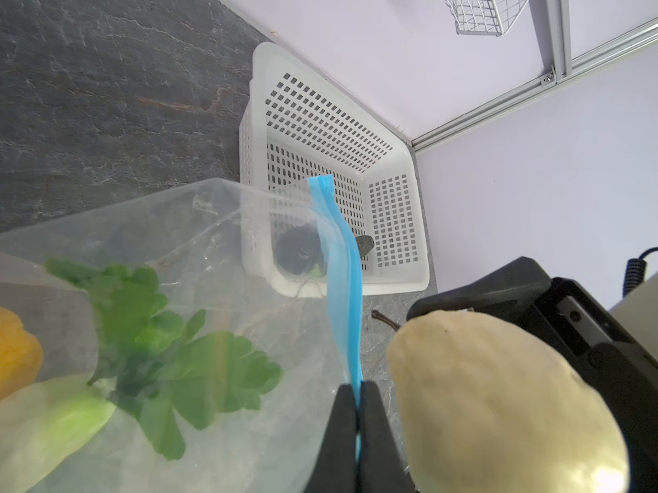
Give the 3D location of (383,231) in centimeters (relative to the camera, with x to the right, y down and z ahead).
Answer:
(11.1, -2.7, 53.8)

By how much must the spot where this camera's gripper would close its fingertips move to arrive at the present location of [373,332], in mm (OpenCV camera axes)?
(77, 99, 417)

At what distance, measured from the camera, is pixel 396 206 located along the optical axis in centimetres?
52.6

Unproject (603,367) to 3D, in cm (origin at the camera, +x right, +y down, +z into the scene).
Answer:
(12.5, 5.1, 11.6)

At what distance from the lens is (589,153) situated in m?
0.592

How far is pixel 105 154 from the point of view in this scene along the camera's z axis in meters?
0.274

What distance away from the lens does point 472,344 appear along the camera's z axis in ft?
0.296

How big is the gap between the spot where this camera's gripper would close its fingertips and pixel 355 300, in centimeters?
3.2

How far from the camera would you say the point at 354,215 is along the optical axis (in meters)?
0.535

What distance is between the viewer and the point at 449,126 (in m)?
0.800

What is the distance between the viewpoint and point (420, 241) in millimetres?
495

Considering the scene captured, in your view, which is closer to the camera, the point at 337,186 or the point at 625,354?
the point at 625,354

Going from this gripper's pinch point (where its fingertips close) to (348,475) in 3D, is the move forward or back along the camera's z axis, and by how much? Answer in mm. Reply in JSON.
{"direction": "back", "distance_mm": 33}

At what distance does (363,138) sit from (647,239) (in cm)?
62.8

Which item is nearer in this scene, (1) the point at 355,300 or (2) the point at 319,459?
(2) the point at 319,459

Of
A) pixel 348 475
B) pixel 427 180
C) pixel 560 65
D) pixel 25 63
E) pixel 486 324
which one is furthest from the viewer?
pixel 427 180

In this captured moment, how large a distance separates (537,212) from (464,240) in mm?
190

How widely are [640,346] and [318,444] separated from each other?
0.832 feet

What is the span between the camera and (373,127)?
45.8 cm

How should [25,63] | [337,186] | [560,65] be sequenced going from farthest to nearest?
[560,65] → [337,186] → [25,63]

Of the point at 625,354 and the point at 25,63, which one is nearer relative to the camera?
the point at 625,354

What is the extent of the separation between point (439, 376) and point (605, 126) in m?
0.820

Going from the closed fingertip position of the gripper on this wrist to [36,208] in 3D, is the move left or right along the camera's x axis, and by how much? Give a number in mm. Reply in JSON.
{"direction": "left", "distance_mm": 234}

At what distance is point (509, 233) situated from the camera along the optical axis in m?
0.698

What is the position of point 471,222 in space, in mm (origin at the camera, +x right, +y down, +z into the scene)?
(412, -65, 763)

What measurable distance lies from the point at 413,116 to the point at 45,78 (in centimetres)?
72.8
